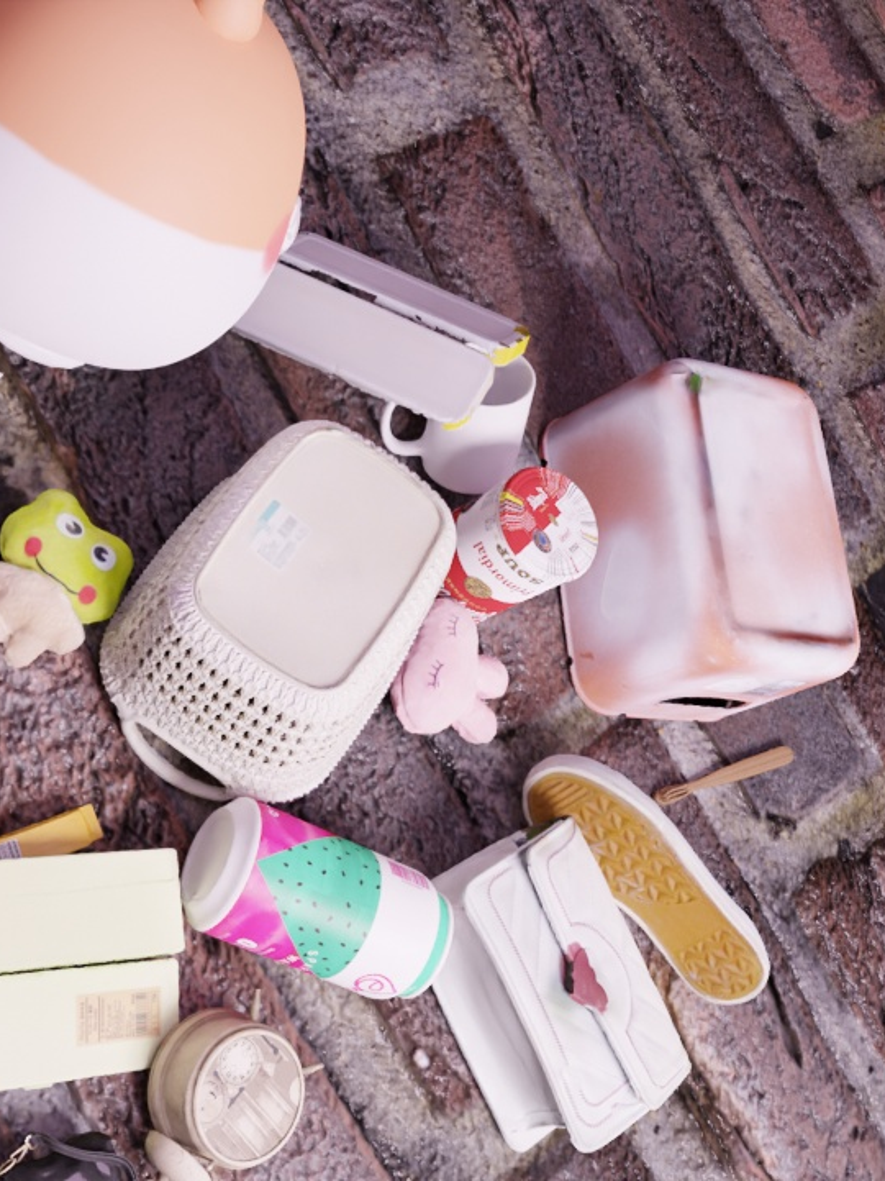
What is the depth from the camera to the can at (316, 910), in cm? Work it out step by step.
Opposite edges: (188, 850), (446, 952)
Physical size across the view: about 17.9 cm
Apparent size = sqrt((446 - 188)^2 + (952 - 850)^2) = 277 px
Focal length: about 1500 px
Depth = focal length * physical size / apparent size = 1500 * 17.9 / 277 = 96.9 cm
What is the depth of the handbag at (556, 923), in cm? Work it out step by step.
Opposite edges: (480, 851), (616, 1138)
Physical size across the view: about 22.0 cm
Apparent size = sqrt((616 - 480)^2 + (1138 - 851)^2) = 318 px
Depth = focal length * physical size / apparent size = 1500 * 22.0 / 318 = 103.8 cm
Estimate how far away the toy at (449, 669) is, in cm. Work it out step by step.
Opposite edges: (441, 595), (441, 731)
Physical size across the view: about 10.0 cm
Apparent size = 731 - 595 = 136 px
Depth = focal length * physical size / apparent size = 1500 * 10.0 / 136 = 110.3 cm
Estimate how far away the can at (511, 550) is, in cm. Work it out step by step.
Opposite edges: (443, 589), (597, 523)
Physical size across the view: about 12.5 cm
Apparent size = sqrt((597 - 443)^2 + (589 - 523)^2) = 168 px
Depth = focal length * physical size / apparent size = 1500 * 12.5 / 168 = 111.6 cm
